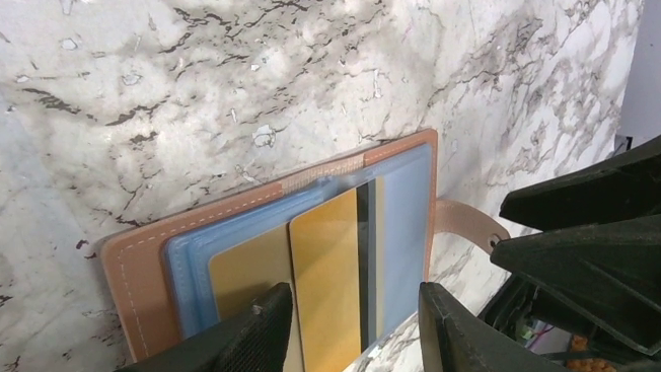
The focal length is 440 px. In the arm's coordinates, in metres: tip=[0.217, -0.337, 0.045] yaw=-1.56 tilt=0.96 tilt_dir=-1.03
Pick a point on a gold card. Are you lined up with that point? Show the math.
Gold card: pixel (322, 230)
Spot straight below the gripper: (303, 267)
Offset right in the image ≈ 0.010 m
Offset up in the image ≈ 0.011 m
Image right, in the arm's axes = (cos(yaw), sin(yaw)) = (cos(-1.56), sin(-1.56)) = (0.011, -1.000)
Image up, in the arm's axes = (-sin(yaw), cos(yaw)) = (1.000, 0.011)
Move = offset right × image right + offset up × image up = 0.010 × (0.011, -1.000) + 0.011 × (1.000, 0.011) = (0.011, -0.010) m
Target = tip + move = (0.217, -0.337) + (0.011, -0.010) = (0.228, -0.347) m
Distance to move = √(0.011² + (-0.010)²) = 0.015 m
Lined up (within 0.02 m)? 0.015 < 0.02, so yes
